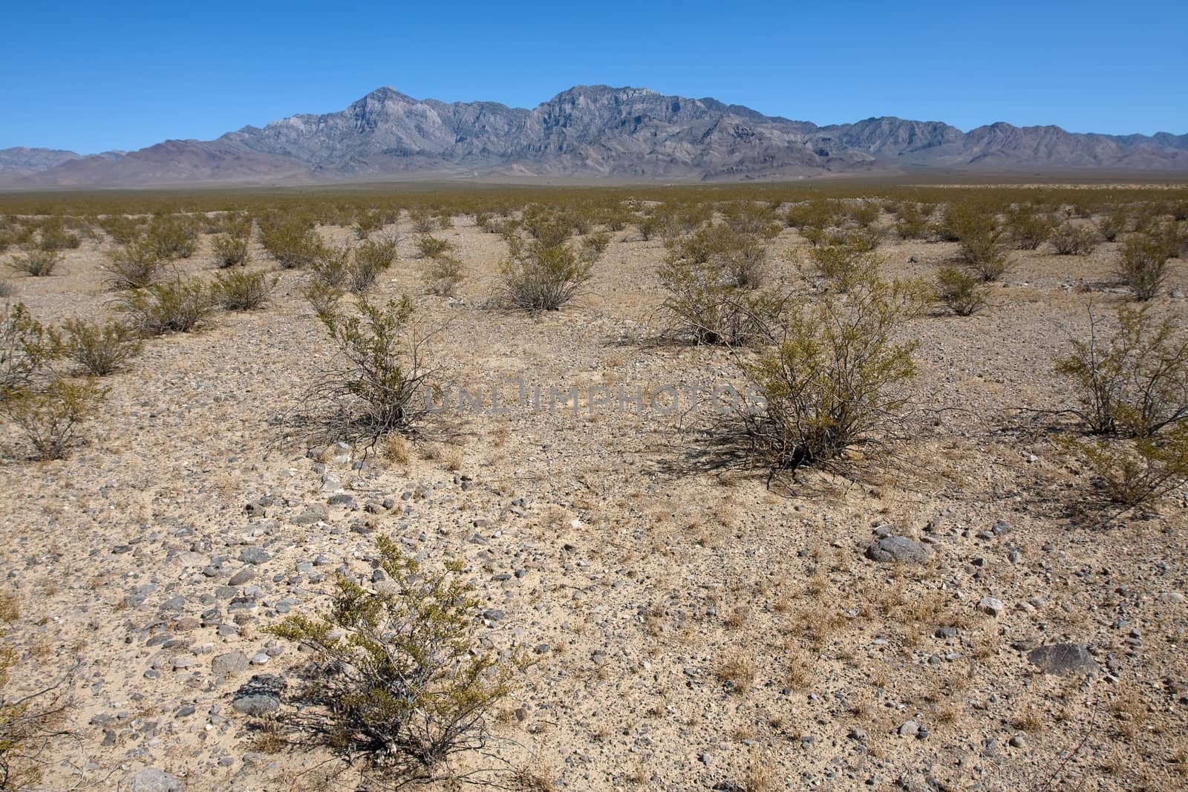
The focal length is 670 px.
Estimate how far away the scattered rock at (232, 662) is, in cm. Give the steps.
Edge pixels: (211, 669), (248, 659)
True size ≈ 22.6 cm
Size in the image = sqrt((248 - 211)^2 + (669 - 659)^2) = 38 px
Depth = focal length * true size / size in the image = 670 * 22.6 / 38 = 398.5 cm
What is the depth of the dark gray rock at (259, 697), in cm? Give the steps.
Edge pixels: (234, 695), (282, 695)
True size ≈ 26.7 cm
Size in the image = 282 - 234 = 48 px
Depth = focal length * true size / size in the image = 670 * 26.7 / 48 = 372.7 cm
